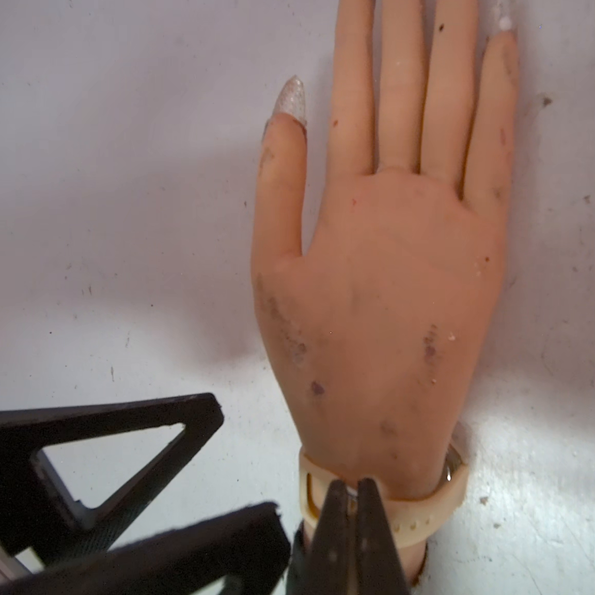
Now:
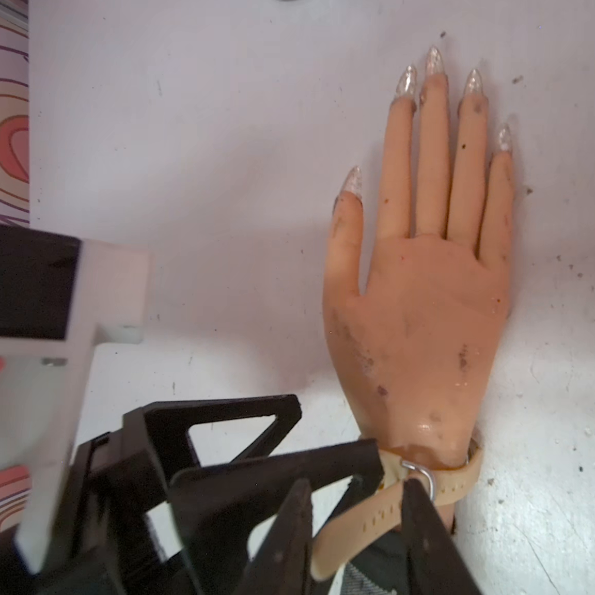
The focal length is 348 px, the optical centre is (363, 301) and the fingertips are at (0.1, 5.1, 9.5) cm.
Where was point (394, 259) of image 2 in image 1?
[343, 204]
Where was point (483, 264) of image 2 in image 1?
[467, 206]
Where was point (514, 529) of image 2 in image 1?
[513, 561]
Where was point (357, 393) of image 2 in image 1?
[289, 388]
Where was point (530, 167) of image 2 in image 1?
[548, 64]
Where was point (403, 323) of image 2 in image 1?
[349, 294]
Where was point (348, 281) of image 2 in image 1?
[280, 236]
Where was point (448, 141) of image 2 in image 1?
[422, 26]
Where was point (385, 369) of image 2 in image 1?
[322, 358]
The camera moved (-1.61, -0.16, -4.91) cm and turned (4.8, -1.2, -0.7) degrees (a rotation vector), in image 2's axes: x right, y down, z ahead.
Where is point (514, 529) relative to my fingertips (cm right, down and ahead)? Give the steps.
Same point in image 1: (513, 561)
Lens distortion: small
Corrected for the turn = (513, 561) rotated by (-4.8, 1.2, 0.7) degrees = (529, 615)
Disparity in y = 615 − 529 = 86 px
Pixels from centre = 615 − 301 = 314 px
Depth = (focal length × move down − pixels from centre × move ahead) ÷ disparity = (348 × (-0.16) − 314 × (-4.91)) ÷ 86 = (-55.68 − (-1541.74)) ÷ 86 = 1486.06 ÷ 86 = 17.3 cm
Right of the camera ≈ 7.5 cm
Down from the camera ≈ 10.7 cm
Offset = (right, down, depth) − fingertips = (7.5, 10.7, 17.3) − (0.1, 5.1, 9.5) = (7.4, 5.6, 7.8) cm
If I closed now, would that point be between the fingertips? no
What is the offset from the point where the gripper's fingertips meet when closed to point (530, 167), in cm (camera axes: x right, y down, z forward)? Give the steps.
Same point in image 1: (548, 64)
Lens distortion: small
Corrected for the turn = (548, 64) rotated by (-4.8, 1.2, 0.7) degrees = (550, 104)
Disparity in y = 104 − 167 = -63 px
Pixels from centre = 104 − 301 = -197 px
Depth = (focal length × move down − pixels from centre × move ahead) ÷ disparity = (348 × (-0.16) − (-197) × (-4.91)) ÷ (-63) = (-55.68 − 967.27) ÷ (-63) = -1022.95 ÷ (-63) = 16.2 cm
Right of the camera ≈ 7.8 cm
Down from the camera ≈ -5.9 cm
Offset = (right, down, depth) − fingertips = (7.8, -5.9, 16.2) − (0.1, 5.1, 9.5) = (7.7, -11.0, 6.7) cm
If I closed now, would that point be between the fingertips? no
